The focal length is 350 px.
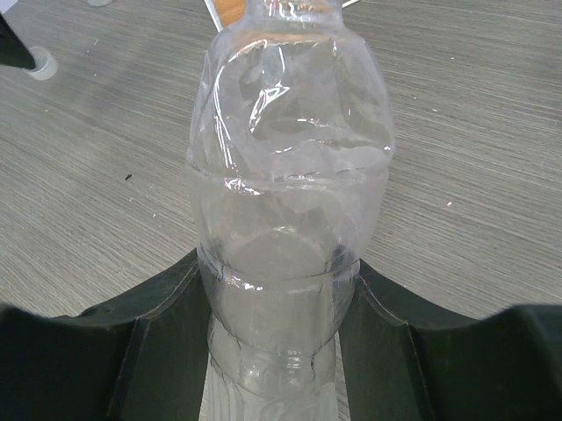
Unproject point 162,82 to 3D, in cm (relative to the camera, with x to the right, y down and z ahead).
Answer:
(-13.8, -14.6, 39.2)

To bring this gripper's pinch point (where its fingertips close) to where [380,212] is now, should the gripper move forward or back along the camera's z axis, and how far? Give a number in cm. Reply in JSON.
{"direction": "forward", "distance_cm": 11.7}

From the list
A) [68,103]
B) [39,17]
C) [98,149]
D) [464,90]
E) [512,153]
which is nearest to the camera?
[512,153]

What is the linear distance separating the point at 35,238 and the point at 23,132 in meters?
0.158

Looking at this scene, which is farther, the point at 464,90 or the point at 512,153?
the point at 464,90

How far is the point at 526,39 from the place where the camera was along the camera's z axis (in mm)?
306

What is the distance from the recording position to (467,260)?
0.777 feet

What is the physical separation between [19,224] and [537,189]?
463mm

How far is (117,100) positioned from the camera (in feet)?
1.298

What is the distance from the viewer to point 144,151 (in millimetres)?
350

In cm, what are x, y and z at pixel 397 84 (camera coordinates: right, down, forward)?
(10.6, -11.6, 31.7)

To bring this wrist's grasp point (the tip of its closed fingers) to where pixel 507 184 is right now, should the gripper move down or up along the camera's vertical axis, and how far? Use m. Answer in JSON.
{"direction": "up", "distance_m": 0.037}

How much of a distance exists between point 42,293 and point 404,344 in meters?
0.340

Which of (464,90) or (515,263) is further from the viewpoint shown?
(464,90)

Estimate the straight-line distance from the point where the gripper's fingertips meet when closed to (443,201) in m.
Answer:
0.167

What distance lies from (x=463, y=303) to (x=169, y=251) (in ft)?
0.748

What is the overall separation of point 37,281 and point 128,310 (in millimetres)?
304

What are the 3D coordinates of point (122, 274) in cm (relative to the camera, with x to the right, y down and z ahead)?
(-13.7, 5.5, 29.3)

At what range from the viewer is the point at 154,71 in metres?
0.403

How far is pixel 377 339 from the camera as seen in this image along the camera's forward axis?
3.17 inches

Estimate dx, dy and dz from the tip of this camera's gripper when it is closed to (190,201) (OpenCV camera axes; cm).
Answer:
(-8.1, -2.6, 16.1)

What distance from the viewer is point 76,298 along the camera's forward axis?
293 mm

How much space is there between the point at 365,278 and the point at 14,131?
1.585 ft

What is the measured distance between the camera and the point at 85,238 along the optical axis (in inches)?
12.55

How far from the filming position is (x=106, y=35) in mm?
461

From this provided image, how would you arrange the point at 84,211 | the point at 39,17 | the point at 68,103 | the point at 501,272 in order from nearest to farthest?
the point at 501,272, the point at 84,211, the point at 68,103, the point at 39,17

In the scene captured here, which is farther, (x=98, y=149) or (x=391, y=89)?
(x=98, y=149)
